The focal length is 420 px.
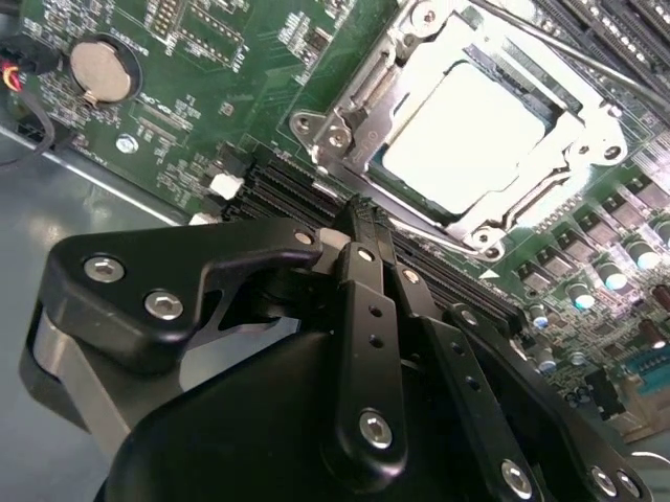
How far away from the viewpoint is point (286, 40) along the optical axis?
0.435 feet

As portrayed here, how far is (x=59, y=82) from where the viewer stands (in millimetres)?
147

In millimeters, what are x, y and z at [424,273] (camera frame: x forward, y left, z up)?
(182, -40, -11)

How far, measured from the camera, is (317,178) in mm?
160

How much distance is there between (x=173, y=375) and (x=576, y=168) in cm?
14.3

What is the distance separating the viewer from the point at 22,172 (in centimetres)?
14.8

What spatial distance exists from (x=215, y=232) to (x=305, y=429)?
49 mm

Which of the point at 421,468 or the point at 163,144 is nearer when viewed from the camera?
the point at 421,468

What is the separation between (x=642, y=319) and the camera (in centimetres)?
18.9

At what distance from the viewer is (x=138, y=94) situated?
0.148 m

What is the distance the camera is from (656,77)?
5.03 inches

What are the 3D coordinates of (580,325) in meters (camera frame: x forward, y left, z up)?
(0.195, -0.117, -0.036)

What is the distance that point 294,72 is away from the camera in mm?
138

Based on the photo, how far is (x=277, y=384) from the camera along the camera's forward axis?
0.071 m

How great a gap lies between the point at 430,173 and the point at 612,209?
0.070 m

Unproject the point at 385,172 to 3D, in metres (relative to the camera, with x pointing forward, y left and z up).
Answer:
(0.152, -0.019, 0.028)

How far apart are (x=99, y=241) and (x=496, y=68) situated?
4.74 inches

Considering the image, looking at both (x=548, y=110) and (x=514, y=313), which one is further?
(x=514, y=313)

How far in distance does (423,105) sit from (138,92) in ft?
0.328

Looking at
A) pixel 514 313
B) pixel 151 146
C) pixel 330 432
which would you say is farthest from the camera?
pixel 514 313

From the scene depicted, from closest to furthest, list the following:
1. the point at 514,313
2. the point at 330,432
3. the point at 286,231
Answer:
the point at 330,432 < the point at 286,231 < the point at 514,313

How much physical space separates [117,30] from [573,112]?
151 mm

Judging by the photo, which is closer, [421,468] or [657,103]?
[421,468]
